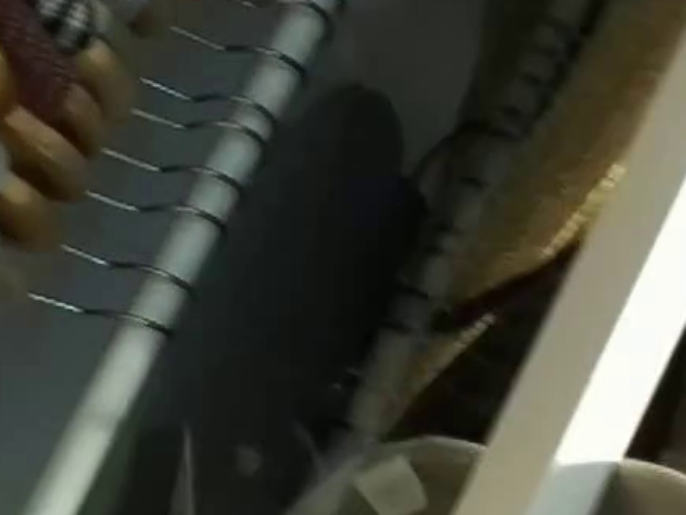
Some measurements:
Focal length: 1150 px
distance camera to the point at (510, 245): 54 cm.
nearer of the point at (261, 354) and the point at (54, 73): The point at (54, 73).
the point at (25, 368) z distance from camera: 82 cm.
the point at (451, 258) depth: 59 cm.
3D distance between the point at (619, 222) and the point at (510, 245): 20 cm.
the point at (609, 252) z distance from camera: 34 cm.
